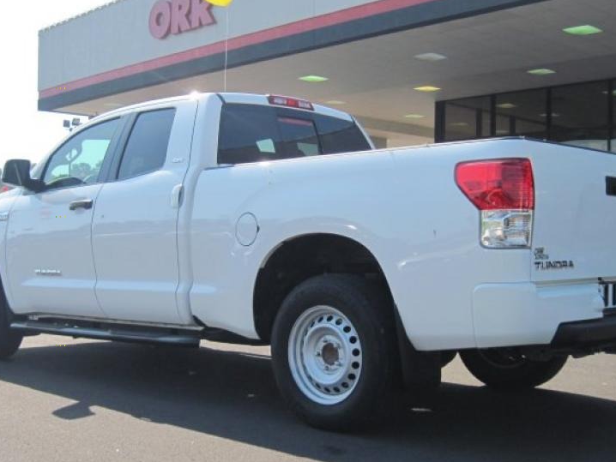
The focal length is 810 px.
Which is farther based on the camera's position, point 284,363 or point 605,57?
point 605,57

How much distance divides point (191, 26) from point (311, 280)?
1469 centimetres

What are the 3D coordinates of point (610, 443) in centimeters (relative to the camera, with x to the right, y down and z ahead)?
(179, 126, 473)

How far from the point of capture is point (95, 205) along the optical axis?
21.0 ft

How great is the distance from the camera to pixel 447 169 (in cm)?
433

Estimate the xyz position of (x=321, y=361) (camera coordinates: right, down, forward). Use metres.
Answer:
(0.08, 0.81, 5.02)

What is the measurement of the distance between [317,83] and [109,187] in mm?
14264

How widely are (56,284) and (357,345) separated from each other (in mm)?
3053

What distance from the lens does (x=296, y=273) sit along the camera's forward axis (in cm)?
542

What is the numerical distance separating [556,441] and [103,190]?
384 centimetres

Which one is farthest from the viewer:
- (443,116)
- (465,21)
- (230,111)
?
(443,116)

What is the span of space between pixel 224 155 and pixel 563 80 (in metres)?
15.4

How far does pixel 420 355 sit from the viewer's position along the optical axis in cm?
466

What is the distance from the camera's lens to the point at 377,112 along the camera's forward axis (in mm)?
25313

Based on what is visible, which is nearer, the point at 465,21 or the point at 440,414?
the point at 440,414

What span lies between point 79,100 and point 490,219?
20.1 m

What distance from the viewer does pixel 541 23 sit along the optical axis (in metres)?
14.1

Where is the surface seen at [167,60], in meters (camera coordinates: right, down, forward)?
(-3.32, -4.04, 19.27)

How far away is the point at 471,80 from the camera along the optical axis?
1946 cm

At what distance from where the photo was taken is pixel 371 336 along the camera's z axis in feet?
15.2

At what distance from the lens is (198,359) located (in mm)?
7915

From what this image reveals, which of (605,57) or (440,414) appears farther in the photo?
(605,57)

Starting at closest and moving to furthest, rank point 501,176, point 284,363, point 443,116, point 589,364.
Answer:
point 501,176
point 284,363
point 589,364
point 443,116
